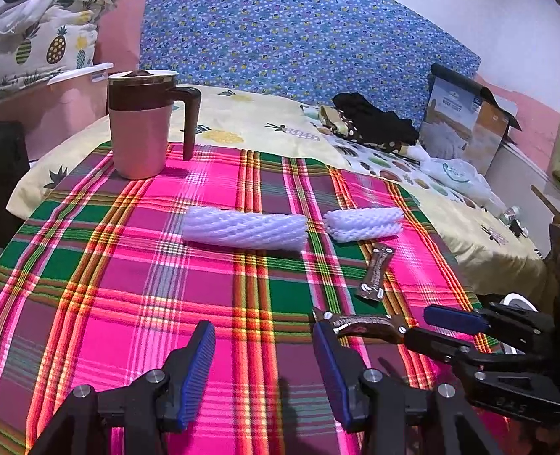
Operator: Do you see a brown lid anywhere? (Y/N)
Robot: Y
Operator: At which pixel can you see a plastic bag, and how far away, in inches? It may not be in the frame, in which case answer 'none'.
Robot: (458, 176), 36.4in
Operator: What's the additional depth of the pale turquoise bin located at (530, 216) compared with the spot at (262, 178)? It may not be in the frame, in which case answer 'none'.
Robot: none
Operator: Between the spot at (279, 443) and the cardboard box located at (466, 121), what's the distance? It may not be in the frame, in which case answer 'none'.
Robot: 55.6in
